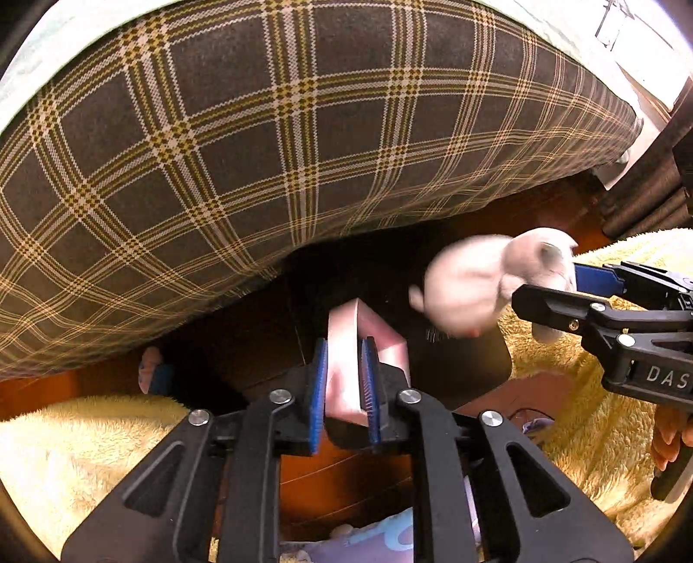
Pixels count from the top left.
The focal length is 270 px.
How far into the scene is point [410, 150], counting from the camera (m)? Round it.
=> Roughly 0.11 m from the viewpoint.
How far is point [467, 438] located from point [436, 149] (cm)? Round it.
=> I'd say 12 cm.
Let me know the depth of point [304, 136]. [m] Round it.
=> Looks like 0.08 m.
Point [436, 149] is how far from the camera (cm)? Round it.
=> That's 11 cm.
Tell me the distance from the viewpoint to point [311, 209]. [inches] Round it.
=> About 5 in from the camera.
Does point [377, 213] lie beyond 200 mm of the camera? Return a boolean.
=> False
